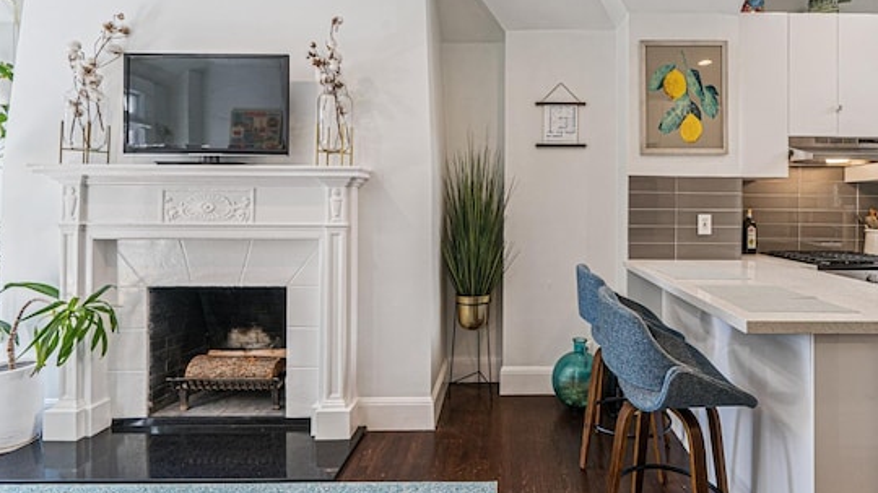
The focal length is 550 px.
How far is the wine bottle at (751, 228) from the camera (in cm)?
344.7
